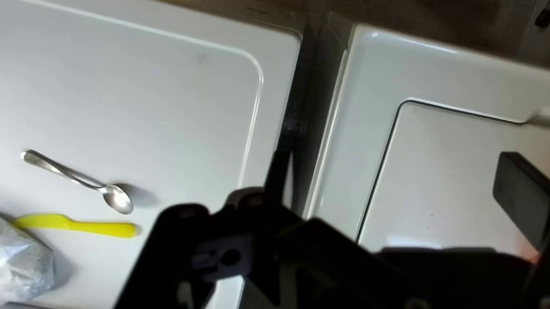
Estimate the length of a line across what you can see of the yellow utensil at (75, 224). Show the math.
Actual size ≈ 16.9 cm
Endpoints: (16, 219), (135, 230)
Size in the image = √((135 - 16)² + (230 - 219)²) = 120 px
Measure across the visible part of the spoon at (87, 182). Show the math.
Actual size ≈ 15.9 cm
Endpoints: (28, 150), (133, 207)
Size in the image = √((133 - 28)² + (207 - 150)²) = 119 px
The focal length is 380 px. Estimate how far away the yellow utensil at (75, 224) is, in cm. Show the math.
Depth = focal length × actual size / size in the image = 380 × 16.9 / 120 = 53.5 cm
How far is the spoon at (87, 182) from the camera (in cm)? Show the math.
Depth = focal length × actual size / size in the image = 380 × 15.9 / 119 = 50.8 cm
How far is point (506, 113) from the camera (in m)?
0.52
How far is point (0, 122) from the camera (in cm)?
50.4
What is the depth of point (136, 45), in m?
0.48
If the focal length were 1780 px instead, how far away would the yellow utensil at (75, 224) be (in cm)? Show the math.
Depth = focal length × actual size / size in the image = 1780 × 16.9 / 120 = 250.7 cm
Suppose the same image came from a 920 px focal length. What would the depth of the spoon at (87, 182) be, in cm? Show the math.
Depth = focal length × actual size / size in the image = 920 × 15.9 / 119 = 122.9 cm
